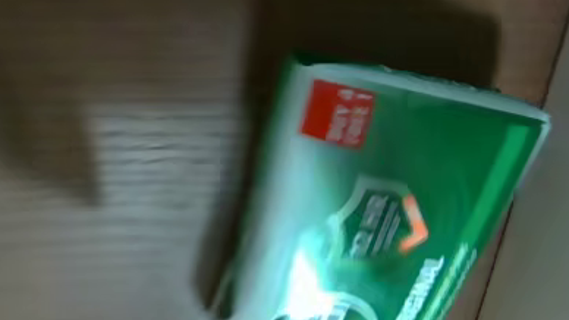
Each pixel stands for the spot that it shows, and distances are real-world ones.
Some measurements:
the spot at pixel x=57, y=286 distance from the spot at pixel x=129, y=182 - 40mm.
the spot at pixel x=57, y=286 camera range - 128mm.
farther object (the spot at pixel x=107, y=198 | the spot at pixel x=402, y=93) - The spot at pixel x=107, y=198.
